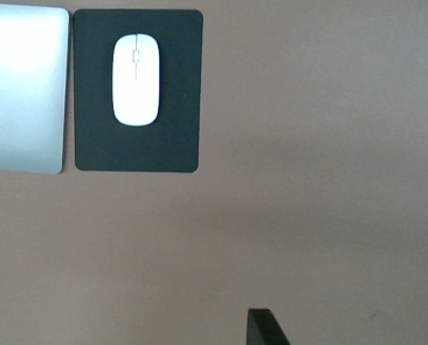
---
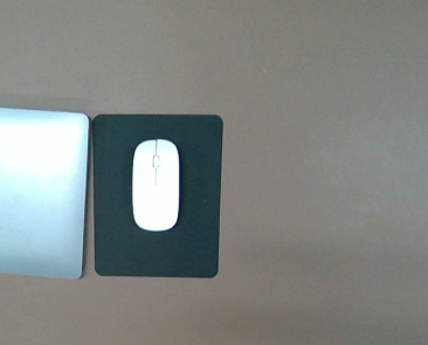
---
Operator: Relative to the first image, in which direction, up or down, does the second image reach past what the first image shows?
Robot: up
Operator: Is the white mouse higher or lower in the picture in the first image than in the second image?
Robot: higher
